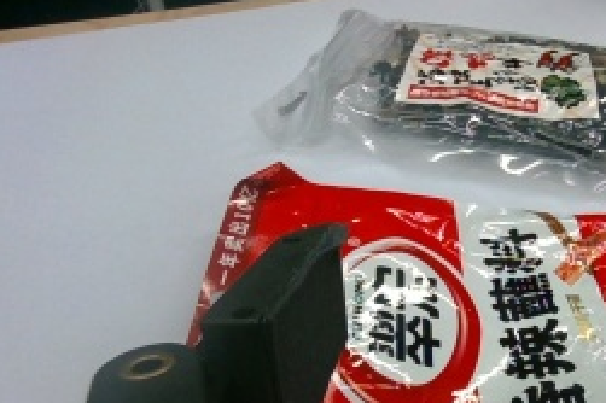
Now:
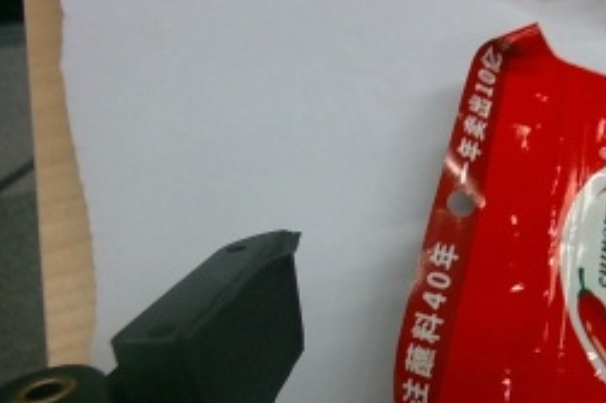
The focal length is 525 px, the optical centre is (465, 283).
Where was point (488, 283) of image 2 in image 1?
hidden
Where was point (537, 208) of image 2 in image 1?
hidden
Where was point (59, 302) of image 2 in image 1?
out of view
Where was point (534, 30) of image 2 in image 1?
[280, 166]
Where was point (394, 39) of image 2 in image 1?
[185, 197]
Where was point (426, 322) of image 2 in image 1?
hidden
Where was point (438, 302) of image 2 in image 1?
hidden
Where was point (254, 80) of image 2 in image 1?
[57, 251]
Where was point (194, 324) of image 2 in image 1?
on the gripper
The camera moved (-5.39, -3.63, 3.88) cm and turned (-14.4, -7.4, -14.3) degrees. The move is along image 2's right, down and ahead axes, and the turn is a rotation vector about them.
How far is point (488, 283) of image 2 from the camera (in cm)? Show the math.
Same point in image 1: hidden, so can't triangulate
Depth by eye ≈ 14.3 cm
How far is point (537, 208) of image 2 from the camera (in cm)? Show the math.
Same point in image 1: hidden, so can't triangulate
Depth by eye ≈ 15.8 cm
